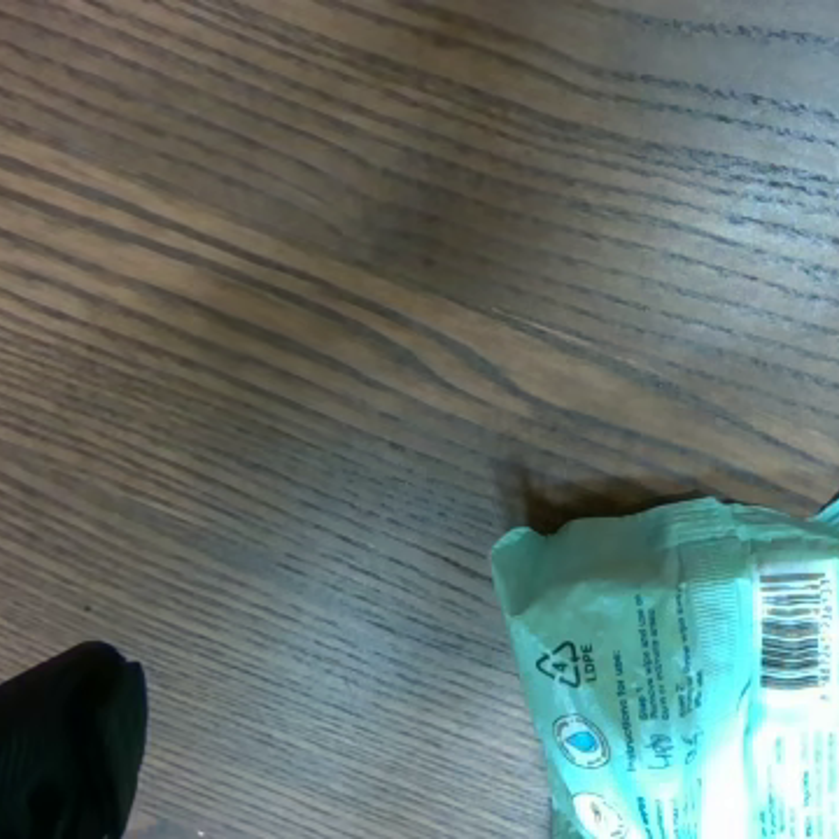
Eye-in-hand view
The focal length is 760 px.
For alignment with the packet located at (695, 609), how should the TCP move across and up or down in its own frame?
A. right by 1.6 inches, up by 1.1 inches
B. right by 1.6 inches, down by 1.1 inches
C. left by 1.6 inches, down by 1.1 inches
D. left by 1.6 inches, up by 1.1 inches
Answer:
B. right by 1.6 inches, down by 1.1 inches
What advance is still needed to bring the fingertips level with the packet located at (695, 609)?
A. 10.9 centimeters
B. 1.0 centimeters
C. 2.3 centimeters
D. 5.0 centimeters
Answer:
D. 5.0 centimeters
